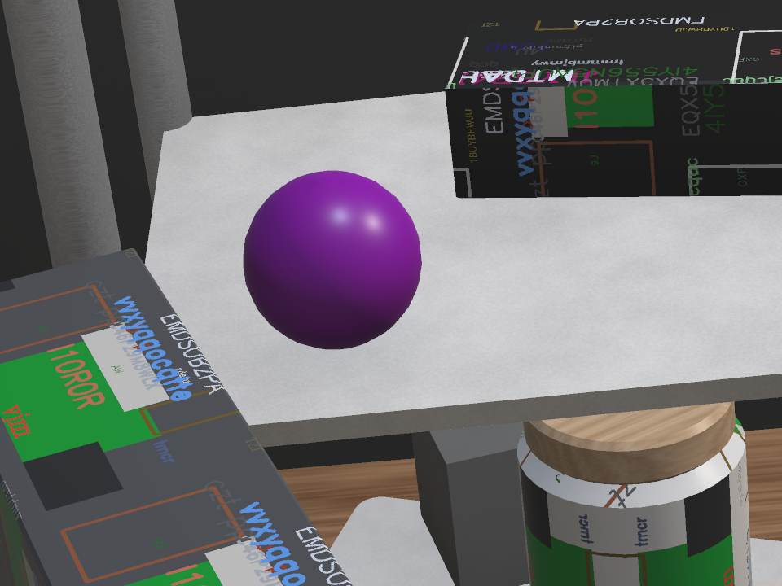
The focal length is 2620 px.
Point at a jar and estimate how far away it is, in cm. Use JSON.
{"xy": [637, 499], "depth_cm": 77.2}
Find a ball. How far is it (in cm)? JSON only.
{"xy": [331, 260], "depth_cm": 66.2}
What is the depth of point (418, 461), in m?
0.965
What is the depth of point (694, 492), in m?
0.774
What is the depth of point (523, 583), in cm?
93.8
